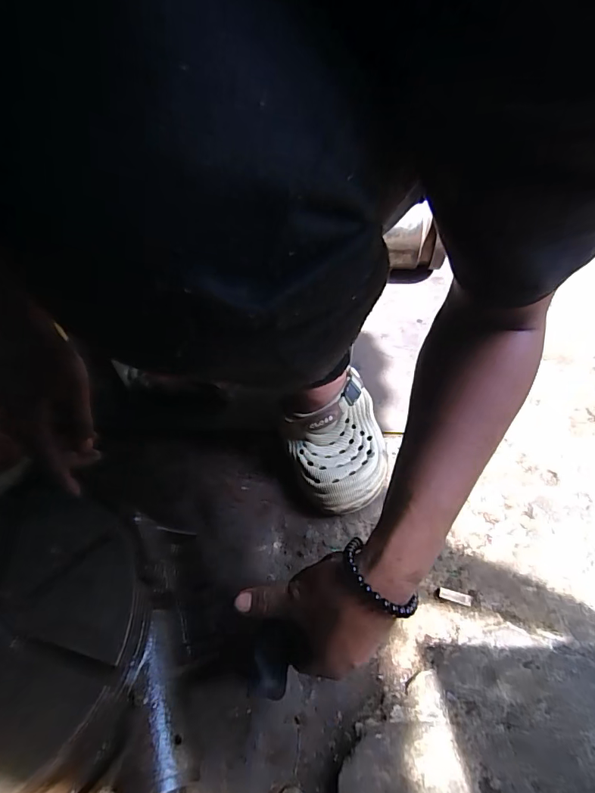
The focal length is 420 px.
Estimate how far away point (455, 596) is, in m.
0.449
